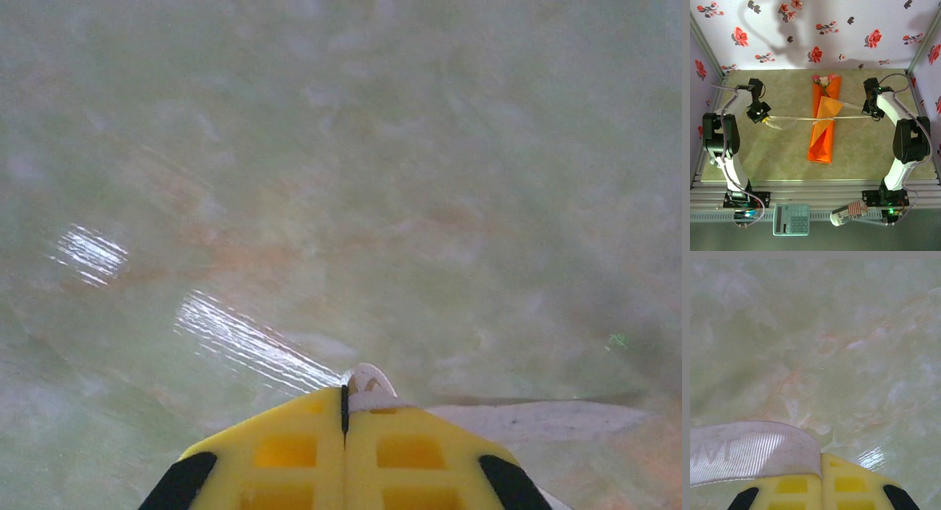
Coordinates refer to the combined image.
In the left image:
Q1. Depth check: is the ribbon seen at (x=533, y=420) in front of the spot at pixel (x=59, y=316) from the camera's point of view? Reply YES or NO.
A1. NO

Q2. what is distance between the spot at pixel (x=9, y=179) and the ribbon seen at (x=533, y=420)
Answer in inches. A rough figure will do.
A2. 9 inches

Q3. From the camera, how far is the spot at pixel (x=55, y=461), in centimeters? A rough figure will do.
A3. 17 centimeters

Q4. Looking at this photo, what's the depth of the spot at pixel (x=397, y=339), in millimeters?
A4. 160 millimeters

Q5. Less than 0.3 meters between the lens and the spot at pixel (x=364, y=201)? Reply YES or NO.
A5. YES

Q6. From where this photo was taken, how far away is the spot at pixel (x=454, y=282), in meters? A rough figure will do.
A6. 0.15 meters

